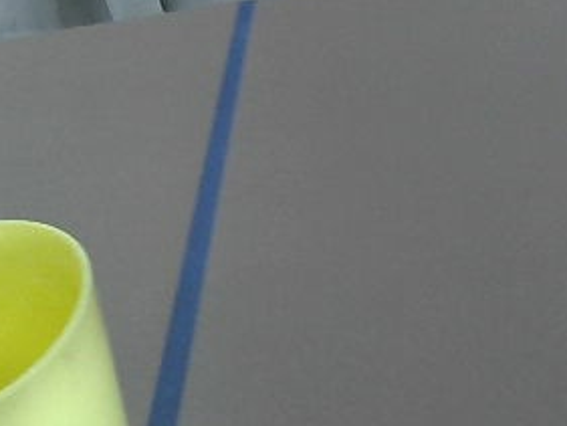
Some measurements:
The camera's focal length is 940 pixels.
Prompt: Which is further into the scene, the spot at pixel (481, 378) or the spot at pixel (53, 7)?
Response: the spot at pixel (53, 7)

Prompt: I'd like the distance from the camera to the spot at pixel (501, 263). Report lengths in cm. Roughly is fine. Don't use digits.
Response: thirty-three centimetres

Prompt: distance the spot at pixel (144, 55) and the spot at pixel (559, 15)
Report lengths in cm. Roughly is fine. Don't use digits.
Response: twenty-two centimetres

Prompt: the depth at the spot at pixel (559, 15) in cm? Roughly is fine. Don't use digits.
Response: forty-six centimetres

Prompt: Range to the spot at pixel (323, 320) in cm? Roughly is fine. Don't use digits.
Response: thirty-three centimetres

Prompt: What's the camera depth reading for the spot at pixel (144, 55) in cm? Roughly is fine. Don't use digits.
Response: fifty-two centimetres

Prompt: From where this photo was taken, how far away is the spot at pixel (253, 231) in cm? Roughly is fine. Don't use digits.
Response: thirty-seven centimetres

